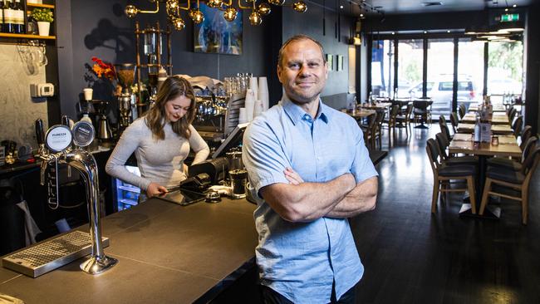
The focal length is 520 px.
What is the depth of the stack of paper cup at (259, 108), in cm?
456.4
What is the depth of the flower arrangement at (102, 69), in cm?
582.8
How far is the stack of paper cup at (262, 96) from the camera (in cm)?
496.5
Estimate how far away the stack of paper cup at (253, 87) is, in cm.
480.9
